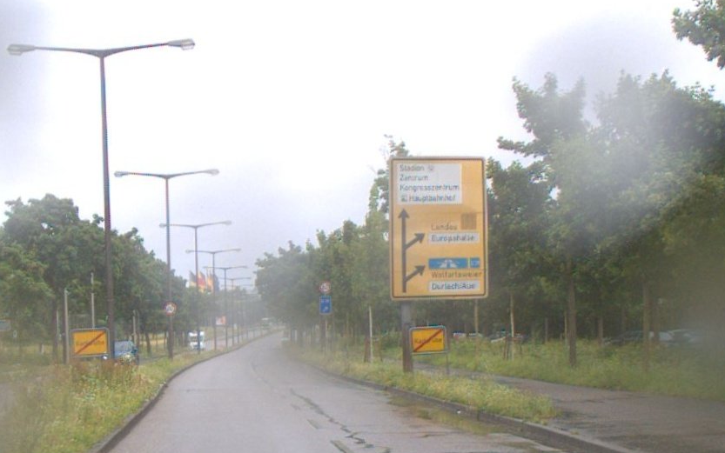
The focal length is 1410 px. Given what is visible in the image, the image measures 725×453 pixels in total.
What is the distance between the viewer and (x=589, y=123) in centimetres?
3718

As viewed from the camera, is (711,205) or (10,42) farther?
(10,42)

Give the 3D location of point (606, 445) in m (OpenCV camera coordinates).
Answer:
(3.22, 2.77, 18.67)

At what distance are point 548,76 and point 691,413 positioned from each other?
24.8 meters

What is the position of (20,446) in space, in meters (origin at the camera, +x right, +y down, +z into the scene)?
(-3.75, 2.30, 15.08)

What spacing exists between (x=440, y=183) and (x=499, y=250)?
3.26 m

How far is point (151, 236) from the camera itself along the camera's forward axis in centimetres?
3690

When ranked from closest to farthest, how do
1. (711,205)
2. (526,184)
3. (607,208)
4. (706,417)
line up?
(706,417)
(711,205)
(607,208)
(526,184)

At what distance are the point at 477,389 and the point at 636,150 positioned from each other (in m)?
9.77

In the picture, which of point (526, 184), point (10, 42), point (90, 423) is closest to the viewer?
point (90, 423)

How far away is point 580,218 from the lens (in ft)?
119

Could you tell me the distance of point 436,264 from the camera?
144 ft

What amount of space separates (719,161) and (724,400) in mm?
4142

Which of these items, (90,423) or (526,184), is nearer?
(90,423)

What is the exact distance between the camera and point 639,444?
17882 millimetres

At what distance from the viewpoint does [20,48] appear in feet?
141

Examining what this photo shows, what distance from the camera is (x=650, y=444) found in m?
17.5

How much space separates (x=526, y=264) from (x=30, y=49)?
16.9 meters

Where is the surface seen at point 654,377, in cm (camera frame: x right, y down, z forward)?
(656, 327, 3203)

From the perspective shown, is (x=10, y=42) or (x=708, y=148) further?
(x=10, y=42)

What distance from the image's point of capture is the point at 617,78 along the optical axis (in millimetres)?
36831

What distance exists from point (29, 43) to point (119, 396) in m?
17.4

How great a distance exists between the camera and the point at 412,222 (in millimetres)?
44228
